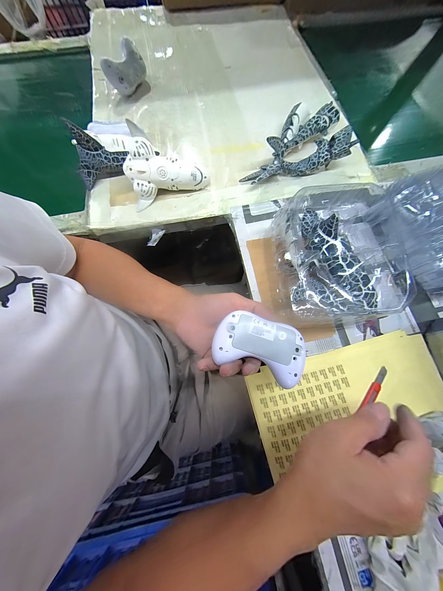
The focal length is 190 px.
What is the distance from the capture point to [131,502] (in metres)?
0.655

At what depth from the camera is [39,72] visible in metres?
0.588

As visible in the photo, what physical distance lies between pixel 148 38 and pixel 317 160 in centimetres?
76.1

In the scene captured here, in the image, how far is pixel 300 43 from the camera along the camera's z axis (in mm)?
555

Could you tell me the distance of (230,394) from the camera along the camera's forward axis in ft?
1.597

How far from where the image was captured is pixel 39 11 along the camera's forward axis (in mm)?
633

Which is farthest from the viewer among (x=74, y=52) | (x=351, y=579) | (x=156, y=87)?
(x=74, y=52)

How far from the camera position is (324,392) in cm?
30.0

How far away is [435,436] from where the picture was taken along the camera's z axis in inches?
10.38

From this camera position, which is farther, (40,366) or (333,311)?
(333,311)

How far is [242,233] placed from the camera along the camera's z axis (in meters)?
0.381

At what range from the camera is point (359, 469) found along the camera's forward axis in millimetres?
161

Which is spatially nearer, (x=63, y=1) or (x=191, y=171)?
(x=191, y=171)

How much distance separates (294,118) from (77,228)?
50.6 centimetres

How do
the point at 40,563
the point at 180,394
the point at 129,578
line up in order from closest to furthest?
1. the point at 40,563
2. the point at 129,578
3. the point at 180,394

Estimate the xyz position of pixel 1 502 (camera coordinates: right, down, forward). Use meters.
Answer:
(-0.137, 0.129, 0.118)

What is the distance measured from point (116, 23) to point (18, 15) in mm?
332

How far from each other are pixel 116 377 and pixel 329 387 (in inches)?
12.31

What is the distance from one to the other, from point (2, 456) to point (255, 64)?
3.005 ft

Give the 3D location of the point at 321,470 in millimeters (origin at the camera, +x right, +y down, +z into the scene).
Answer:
(89, 156, 169)

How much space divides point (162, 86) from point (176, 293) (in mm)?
622

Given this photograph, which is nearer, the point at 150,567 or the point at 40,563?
the point at 40,563

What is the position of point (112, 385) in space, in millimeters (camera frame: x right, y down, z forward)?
(-129, 107, 224)
